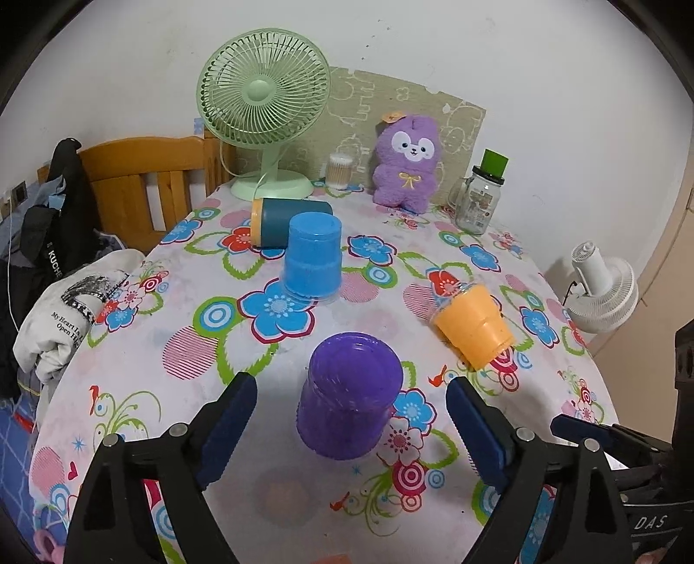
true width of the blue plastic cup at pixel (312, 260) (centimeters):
5.7
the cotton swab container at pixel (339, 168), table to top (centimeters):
7.2
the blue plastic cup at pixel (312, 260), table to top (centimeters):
8.0
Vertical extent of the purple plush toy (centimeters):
18.8
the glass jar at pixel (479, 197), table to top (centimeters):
13.1
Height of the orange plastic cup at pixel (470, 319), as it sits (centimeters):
6.6
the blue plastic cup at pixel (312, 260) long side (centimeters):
9.3
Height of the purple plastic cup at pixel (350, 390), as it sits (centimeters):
8.5
